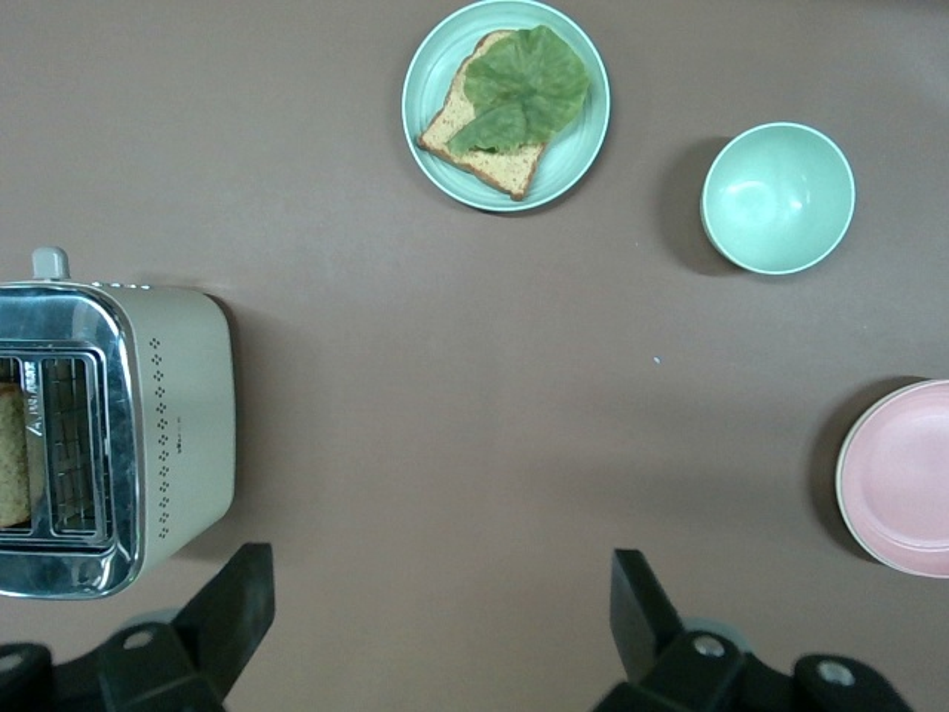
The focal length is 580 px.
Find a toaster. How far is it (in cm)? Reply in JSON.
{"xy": [116, 371], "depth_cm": 43.3}
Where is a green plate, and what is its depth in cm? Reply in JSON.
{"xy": [450, 43], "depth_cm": 55.7}
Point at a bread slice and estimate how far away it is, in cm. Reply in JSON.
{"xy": [506, 171], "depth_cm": 55.4}
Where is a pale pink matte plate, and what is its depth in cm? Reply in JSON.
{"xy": [894, 456], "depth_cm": 56.3}
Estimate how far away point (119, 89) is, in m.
0.58
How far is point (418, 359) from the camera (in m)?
0.59
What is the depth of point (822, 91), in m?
0.55
